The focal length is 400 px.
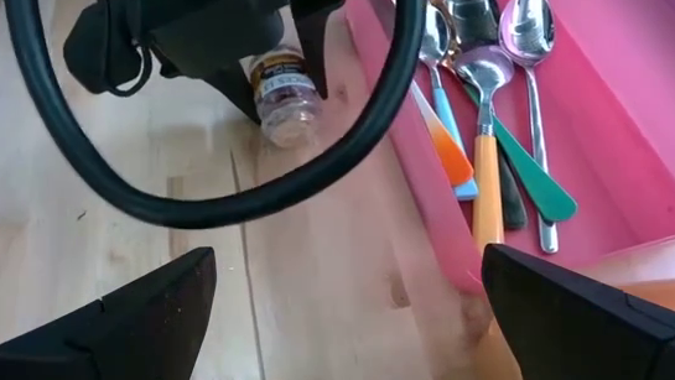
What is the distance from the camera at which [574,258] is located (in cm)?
24.1

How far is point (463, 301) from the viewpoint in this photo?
228 mm

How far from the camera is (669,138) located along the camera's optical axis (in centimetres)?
28.0

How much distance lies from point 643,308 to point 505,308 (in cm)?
3.6

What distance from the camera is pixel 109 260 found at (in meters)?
0.233

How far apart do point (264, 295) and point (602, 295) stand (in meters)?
0.179

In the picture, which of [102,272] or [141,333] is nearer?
[141,333]

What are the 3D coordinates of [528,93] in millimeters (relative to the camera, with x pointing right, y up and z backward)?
(134, 68, -290)

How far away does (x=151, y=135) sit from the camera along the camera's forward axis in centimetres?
27.3

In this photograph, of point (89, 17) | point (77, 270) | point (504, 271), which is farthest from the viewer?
point (77, 270)

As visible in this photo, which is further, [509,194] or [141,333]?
[509,194]

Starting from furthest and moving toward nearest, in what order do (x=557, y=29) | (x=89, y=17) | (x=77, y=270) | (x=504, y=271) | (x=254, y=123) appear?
(x=557, y=29) > (x=254, y=123) > (x=77, y=270) > (x=89, y=17) > (x=504, y=271)

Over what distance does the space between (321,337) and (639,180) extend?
0.227 meters

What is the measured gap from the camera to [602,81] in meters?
0.303

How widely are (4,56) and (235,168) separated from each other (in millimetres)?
217

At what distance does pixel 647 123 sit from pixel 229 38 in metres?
0.287

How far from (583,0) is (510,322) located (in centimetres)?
32.8

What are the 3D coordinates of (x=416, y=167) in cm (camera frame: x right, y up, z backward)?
(4.7, 1.3, -24.5)

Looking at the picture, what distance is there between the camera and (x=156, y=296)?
7.4 cm

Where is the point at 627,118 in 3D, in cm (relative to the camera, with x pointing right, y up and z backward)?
(20.2, 5.0, -28.8)

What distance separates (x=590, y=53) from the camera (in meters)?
0.315

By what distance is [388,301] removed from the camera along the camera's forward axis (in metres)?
0.226

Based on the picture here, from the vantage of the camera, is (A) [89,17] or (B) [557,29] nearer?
(A) [89,17]
